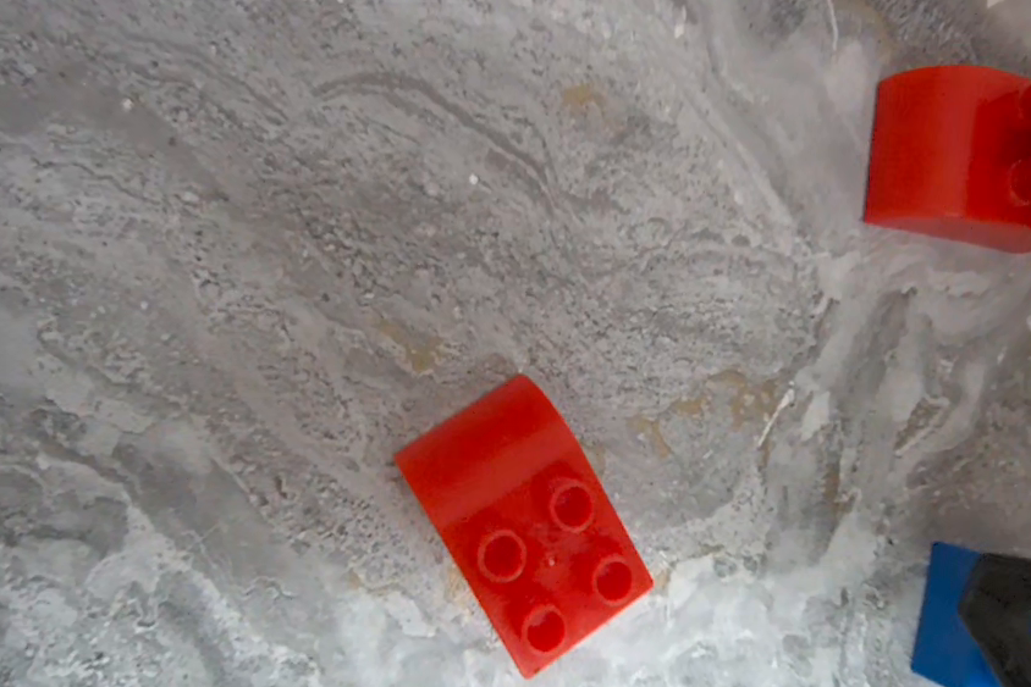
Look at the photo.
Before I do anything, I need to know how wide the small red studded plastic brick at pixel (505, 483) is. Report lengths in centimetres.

Close to 3.0cm.

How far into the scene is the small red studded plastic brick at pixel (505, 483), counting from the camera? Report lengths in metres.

That's 0.155m.

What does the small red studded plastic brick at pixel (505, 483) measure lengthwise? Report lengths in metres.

Roughly 0.048m.

